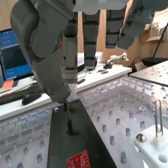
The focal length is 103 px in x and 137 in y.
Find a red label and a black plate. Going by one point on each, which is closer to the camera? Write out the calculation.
Red label: at (79, 160), depth ≈ 8.9 cm
Black plate: at (75, 139), depth ≈ 14.0 cm
Comparison: 8.9 < 14.0
Answer: red label
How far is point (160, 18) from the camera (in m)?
2.587
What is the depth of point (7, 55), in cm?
84.9
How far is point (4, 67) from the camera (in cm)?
85.1
